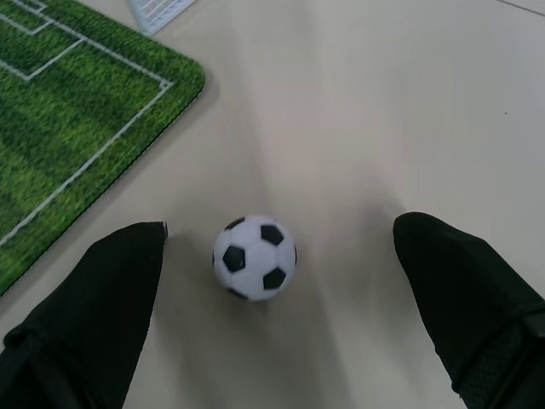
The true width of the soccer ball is 2.4 cm.
